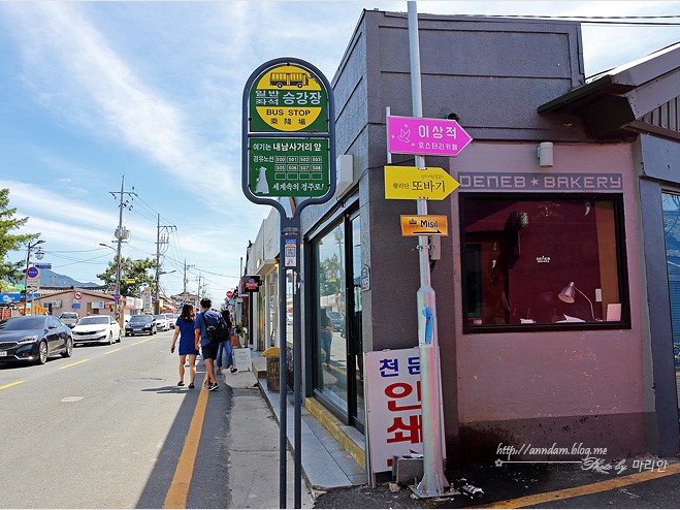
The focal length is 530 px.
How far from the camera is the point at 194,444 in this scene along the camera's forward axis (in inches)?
247

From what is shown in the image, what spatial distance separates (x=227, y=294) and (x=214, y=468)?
3489cm

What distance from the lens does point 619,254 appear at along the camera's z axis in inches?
210

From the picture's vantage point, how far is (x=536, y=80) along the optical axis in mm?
5408

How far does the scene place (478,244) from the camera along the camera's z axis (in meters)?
5.22

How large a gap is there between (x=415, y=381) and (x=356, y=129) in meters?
2.60

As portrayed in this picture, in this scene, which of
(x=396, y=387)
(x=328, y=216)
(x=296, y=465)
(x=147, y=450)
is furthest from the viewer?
(x=328, y=216)

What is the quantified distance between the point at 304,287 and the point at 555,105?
448 centimetres

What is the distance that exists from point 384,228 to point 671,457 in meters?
3.53

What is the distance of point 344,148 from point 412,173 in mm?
1932

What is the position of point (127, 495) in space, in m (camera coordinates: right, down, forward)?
(-1.83, 2.07, 4.53)

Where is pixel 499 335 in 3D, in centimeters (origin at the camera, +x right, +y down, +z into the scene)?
(152, 76, 502)

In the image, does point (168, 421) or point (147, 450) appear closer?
point (147, 450)

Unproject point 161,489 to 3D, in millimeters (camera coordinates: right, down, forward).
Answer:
(-1589, 2089, 4674)

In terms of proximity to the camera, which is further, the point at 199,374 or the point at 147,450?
the point at 199,374

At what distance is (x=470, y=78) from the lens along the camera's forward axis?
208 inches

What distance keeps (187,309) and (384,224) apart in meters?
6.84

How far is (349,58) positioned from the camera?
586cm

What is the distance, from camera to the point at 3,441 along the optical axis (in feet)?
20.8

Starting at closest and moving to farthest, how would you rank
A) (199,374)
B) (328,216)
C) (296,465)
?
1. (296,465)
2. (328,216)
3. (199,374)

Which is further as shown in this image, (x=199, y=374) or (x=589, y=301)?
(x=199, y=374)

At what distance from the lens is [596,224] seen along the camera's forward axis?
5.43 metres

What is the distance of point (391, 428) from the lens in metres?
4.58
